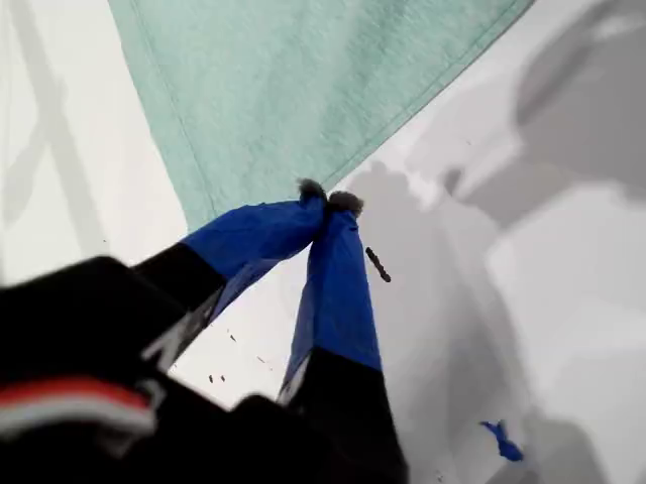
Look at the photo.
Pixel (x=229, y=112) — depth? ~22.0 cm
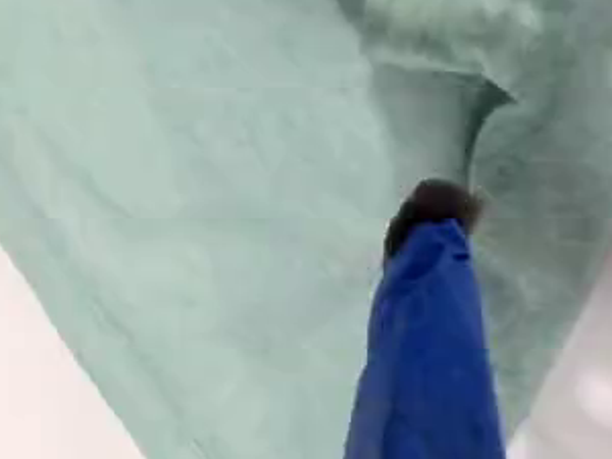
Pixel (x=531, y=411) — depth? ~26.9 cm
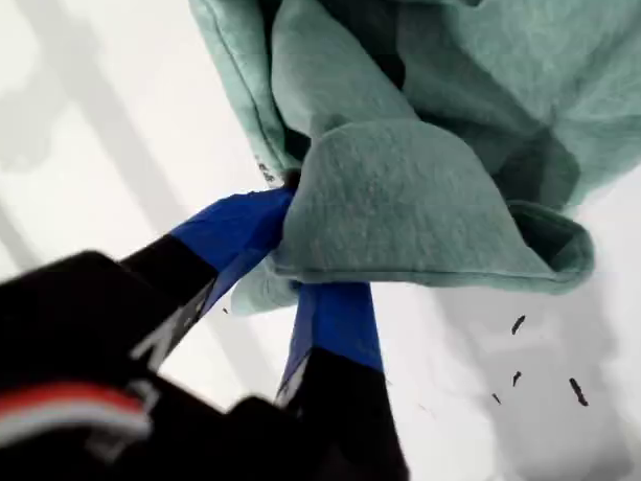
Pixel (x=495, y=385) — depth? ~24.8 cm
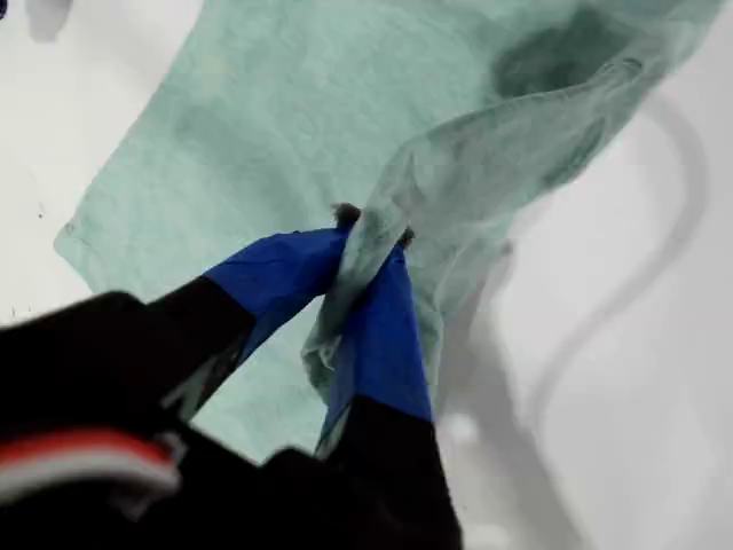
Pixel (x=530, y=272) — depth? ~24.3 cm
